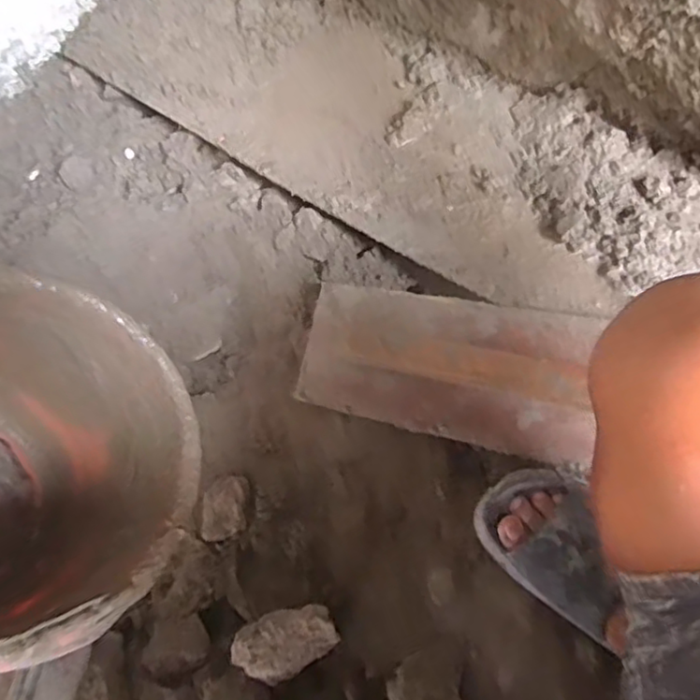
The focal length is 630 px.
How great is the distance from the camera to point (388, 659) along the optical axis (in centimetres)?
67.7

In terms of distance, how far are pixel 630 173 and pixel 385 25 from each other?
0.422 metres

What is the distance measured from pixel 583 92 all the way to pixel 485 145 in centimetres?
13.7

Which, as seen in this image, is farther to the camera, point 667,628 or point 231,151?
point 231,151

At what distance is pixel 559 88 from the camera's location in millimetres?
824

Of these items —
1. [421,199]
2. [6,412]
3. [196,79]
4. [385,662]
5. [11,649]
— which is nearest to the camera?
[11,649]

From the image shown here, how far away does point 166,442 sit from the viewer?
0.479 metres

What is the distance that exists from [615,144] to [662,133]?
5.5cm

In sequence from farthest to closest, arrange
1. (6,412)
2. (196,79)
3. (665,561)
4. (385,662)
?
(196,79)
(385,662)
(6,412)
(665,561)

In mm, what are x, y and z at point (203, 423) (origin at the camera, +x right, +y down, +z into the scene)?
(-187, 93, 811)

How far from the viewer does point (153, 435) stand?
0.482 m

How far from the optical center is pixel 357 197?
0.809 meters

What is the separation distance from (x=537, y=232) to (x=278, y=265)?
335mm

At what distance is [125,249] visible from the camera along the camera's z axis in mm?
864

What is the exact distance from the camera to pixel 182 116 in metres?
0.907

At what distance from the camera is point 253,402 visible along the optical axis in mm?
814

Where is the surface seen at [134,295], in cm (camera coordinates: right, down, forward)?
(-28.7, -7.3, 83.9)

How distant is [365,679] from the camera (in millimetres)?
673

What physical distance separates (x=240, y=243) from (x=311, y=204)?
11.6cm

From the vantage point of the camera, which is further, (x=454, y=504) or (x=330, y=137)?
(x=330, y=137)

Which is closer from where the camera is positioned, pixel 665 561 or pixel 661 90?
pixel 665 561

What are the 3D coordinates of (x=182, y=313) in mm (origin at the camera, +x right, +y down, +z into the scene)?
(-226, -50, 849)

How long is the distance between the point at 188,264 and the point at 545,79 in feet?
1.777
